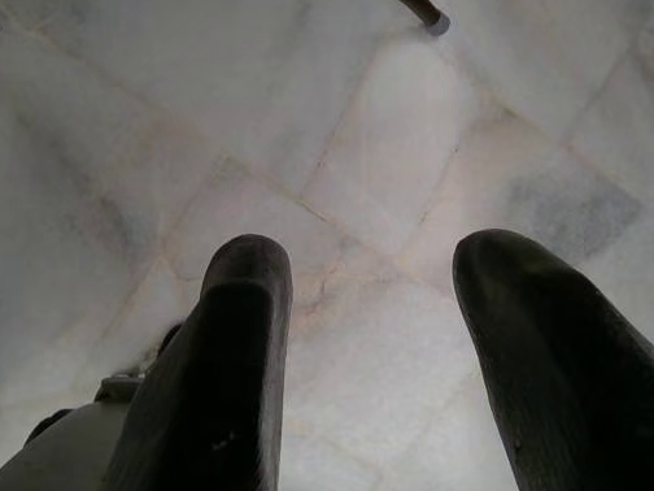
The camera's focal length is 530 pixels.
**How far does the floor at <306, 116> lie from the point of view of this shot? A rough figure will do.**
64 cm.

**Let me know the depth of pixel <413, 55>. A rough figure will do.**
66 cm.

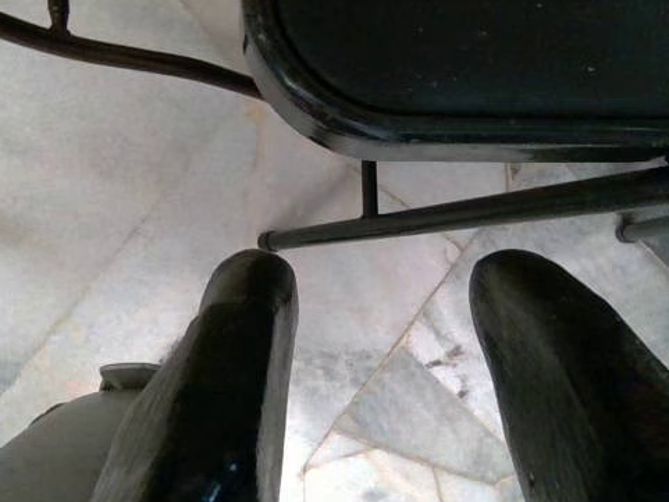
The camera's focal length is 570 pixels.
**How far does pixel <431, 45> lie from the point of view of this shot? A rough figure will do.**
26 cm.

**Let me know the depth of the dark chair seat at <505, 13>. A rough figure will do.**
26 cm.

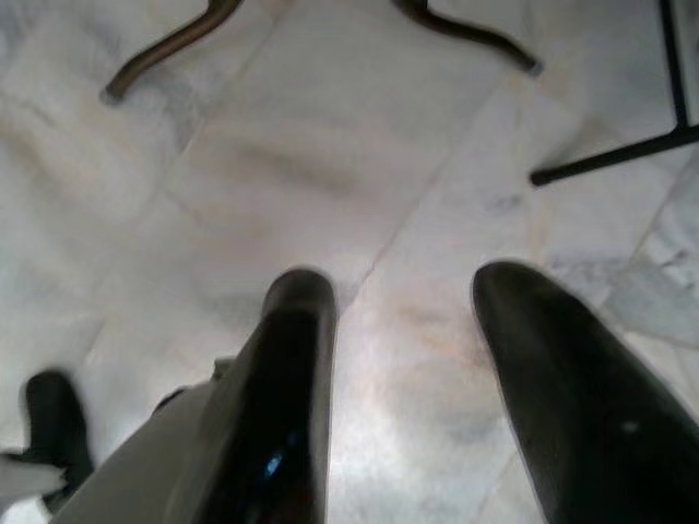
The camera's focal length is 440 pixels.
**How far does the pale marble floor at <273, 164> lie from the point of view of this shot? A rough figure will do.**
63 cm.

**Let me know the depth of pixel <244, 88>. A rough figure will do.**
64 cm.

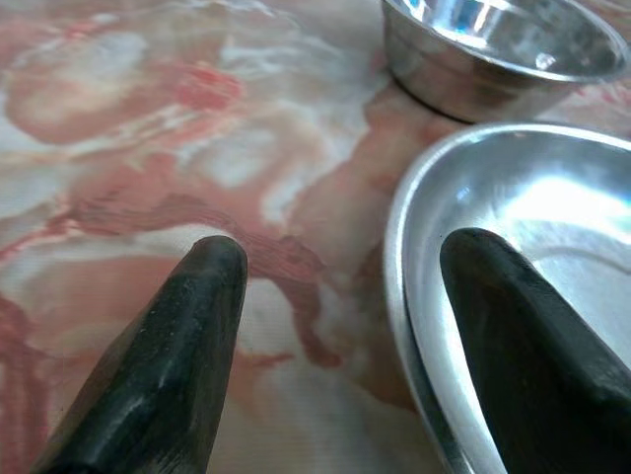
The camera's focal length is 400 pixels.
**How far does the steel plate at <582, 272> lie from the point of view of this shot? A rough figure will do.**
16 cm.

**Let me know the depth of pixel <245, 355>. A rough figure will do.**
12 cm.

